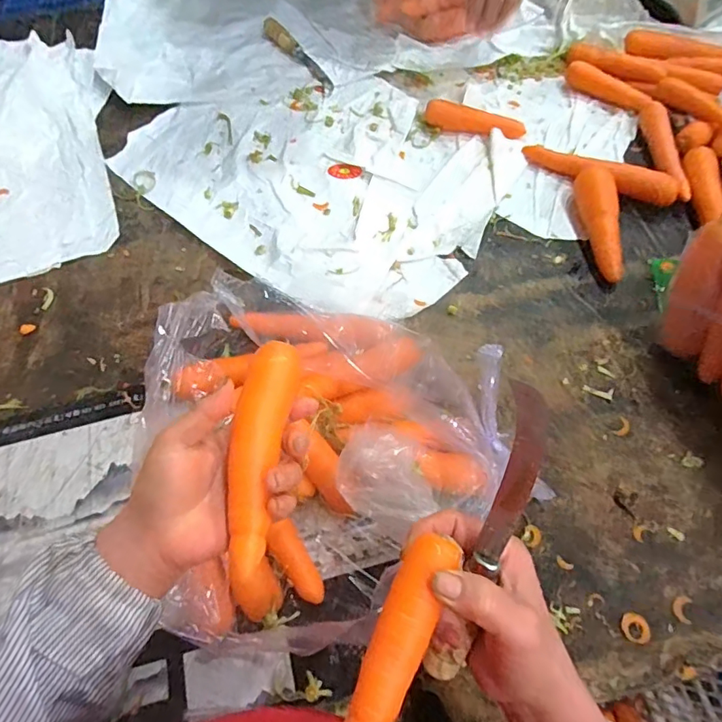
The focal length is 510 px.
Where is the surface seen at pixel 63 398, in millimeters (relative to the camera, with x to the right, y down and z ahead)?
(-337, 43, 575)

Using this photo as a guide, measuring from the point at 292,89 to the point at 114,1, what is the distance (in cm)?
41.0

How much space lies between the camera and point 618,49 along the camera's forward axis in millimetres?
773

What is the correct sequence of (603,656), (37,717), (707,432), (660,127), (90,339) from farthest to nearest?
(660,127) > (90,339) > (707,432) > (603,656) > (37,717)

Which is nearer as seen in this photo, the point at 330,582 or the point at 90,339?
the point at 330,582

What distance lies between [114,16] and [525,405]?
1031 millimetres

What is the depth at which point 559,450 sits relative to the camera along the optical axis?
53.3 cm

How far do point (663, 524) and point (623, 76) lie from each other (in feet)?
2.134

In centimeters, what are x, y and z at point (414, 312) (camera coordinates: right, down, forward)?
(6.5, -5.8, 60.9)

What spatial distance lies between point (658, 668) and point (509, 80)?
792 millimetres

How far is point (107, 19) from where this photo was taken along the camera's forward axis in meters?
0.892

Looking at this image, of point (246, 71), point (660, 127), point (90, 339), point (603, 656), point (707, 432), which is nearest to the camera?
point (603, 656)

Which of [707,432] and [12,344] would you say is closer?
[707,432]

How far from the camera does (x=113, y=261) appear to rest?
26.30 inches

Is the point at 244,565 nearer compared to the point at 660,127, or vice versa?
the point at 244,565

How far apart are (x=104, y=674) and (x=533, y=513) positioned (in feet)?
1.238

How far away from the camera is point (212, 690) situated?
432 millimetres

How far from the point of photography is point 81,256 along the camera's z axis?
681 mm

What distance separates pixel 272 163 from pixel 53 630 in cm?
61.8

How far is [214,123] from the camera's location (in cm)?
77.2

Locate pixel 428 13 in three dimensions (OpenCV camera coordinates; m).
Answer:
(0.107, -0.554, 0.809)

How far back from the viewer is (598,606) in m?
0.463

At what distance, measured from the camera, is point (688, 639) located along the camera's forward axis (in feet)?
1.471
